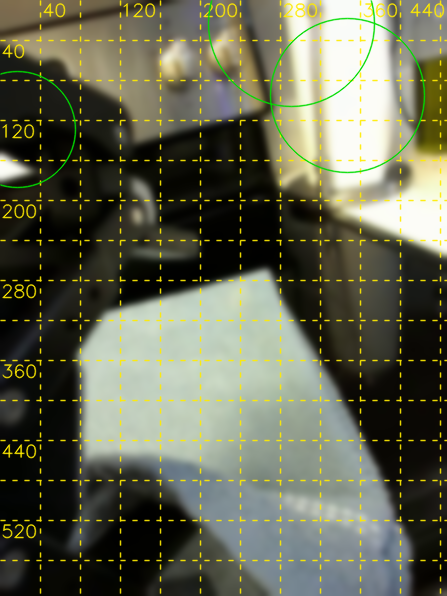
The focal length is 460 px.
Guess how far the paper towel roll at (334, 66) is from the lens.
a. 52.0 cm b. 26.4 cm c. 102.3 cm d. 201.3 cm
a.
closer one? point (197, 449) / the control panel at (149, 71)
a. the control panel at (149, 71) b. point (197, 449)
b.
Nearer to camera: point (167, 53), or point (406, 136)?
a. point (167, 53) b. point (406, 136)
a.
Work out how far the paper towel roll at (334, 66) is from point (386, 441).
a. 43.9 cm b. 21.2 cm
a.
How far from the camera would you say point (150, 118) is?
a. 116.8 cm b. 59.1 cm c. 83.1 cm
b.
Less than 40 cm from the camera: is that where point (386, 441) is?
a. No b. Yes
b.
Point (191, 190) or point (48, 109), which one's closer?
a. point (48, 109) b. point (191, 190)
a.
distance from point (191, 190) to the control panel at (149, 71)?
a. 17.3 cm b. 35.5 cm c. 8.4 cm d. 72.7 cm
a.
